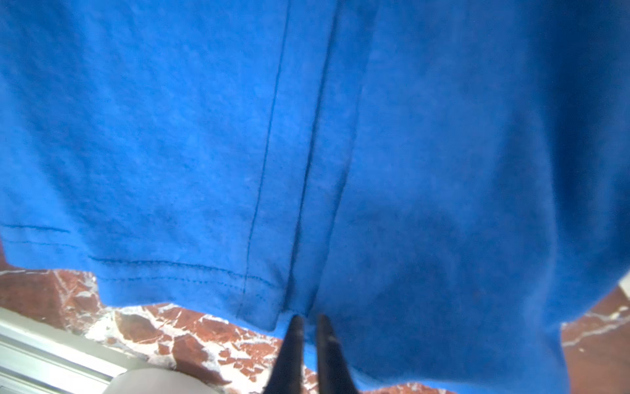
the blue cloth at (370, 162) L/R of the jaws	right
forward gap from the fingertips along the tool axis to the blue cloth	1.3 cm
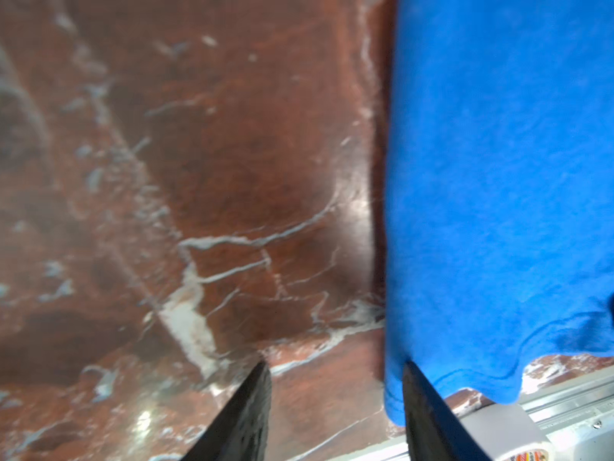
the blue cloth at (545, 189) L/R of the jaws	right
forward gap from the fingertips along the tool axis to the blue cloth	1.5 cm
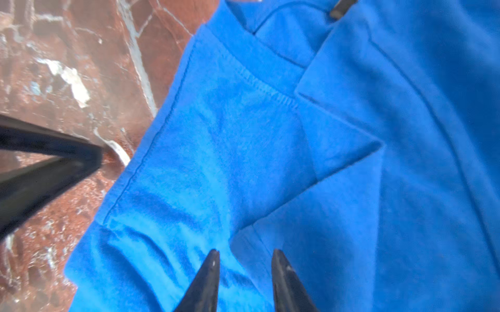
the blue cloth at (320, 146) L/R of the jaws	right
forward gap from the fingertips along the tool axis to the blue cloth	2.7 cm
